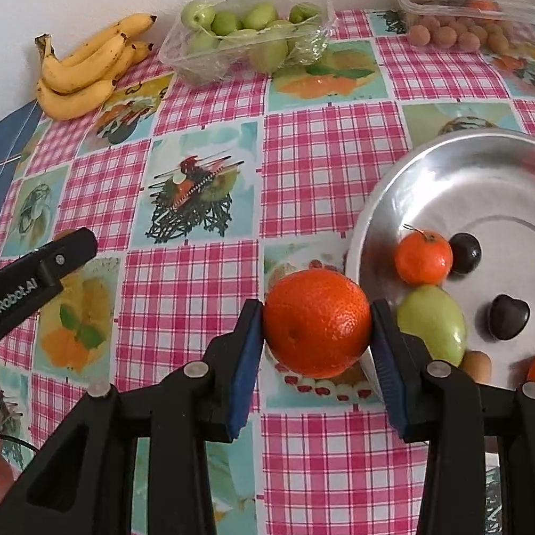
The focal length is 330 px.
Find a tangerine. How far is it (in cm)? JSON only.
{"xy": [315, 311], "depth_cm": 10.0}
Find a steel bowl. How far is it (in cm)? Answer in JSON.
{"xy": [534, 210], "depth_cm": 21.6}
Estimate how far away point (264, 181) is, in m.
0.261
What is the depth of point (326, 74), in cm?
30.7
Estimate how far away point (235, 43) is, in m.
0.266
